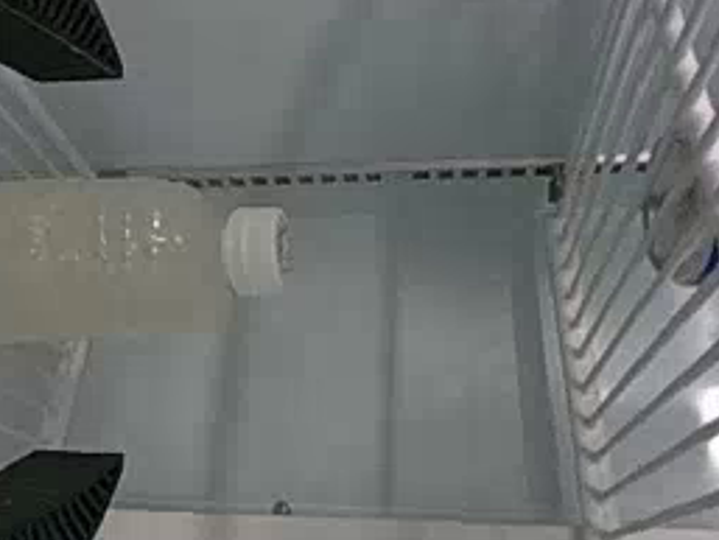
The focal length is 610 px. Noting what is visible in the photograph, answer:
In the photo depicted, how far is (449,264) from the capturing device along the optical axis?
0.37 m

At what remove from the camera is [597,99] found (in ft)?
0.90

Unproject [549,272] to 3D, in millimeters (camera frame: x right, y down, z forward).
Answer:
(110, 2, 355)

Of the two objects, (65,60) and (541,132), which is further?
(541,132)

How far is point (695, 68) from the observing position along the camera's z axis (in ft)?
0.59

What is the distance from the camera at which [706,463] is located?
316 millimetres

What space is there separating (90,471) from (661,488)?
11.01 inches

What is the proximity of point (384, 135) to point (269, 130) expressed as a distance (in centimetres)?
6.4

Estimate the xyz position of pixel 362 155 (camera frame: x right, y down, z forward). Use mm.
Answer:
(1, -67, 353)

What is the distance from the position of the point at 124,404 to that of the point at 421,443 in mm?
174

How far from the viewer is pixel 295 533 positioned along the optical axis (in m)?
0.30

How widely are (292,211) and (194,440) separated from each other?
0.15 m

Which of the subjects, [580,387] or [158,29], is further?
[580,387]

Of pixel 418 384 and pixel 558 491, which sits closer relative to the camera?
pixel 558 491

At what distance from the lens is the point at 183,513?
30.7cm

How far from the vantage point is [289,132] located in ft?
1.11

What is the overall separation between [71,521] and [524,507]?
0.779ft

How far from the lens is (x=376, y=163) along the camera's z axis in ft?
1.17

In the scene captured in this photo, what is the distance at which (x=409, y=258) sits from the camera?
37.5 cm

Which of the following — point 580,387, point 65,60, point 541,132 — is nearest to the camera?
point 65,60

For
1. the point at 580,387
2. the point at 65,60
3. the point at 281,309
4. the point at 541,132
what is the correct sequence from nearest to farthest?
1. the point at 65,60
2. the point at 580,387
3. the point at 541,132
4. the point at 281,309

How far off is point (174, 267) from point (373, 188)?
19.6cm

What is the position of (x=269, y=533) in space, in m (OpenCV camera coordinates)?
(-0.044, 0.130, 0.300)
